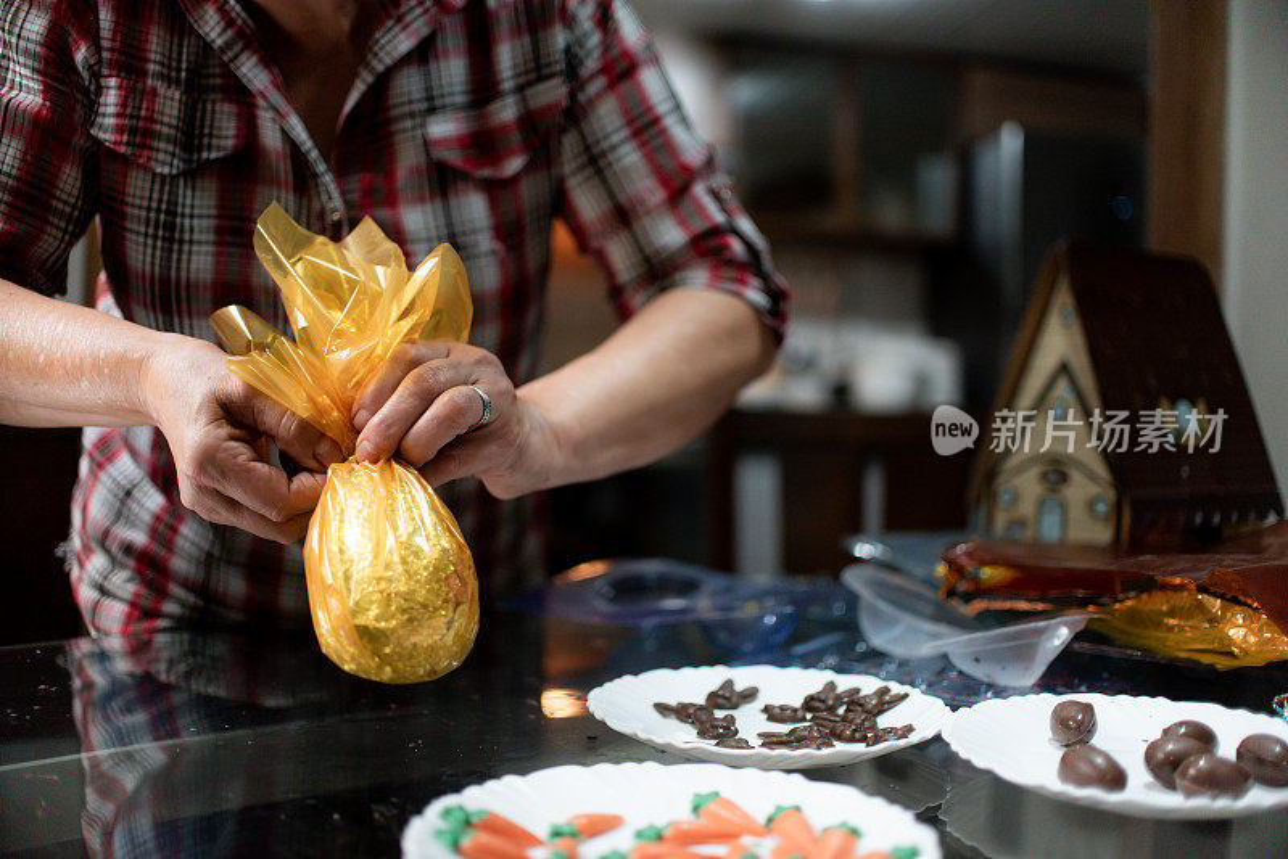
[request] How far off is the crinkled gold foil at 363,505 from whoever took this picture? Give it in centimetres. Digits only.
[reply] 82.4
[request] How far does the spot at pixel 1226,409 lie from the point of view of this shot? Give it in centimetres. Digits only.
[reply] 116.2
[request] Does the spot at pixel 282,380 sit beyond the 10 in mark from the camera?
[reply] Yes
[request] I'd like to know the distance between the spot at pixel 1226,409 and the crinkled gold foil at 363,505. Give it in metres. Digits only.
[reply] 0.705
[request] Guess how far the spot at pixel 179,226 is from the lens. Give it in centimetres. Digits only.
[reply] 110.7
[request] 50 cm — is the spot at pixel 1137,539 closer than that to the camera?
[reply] No
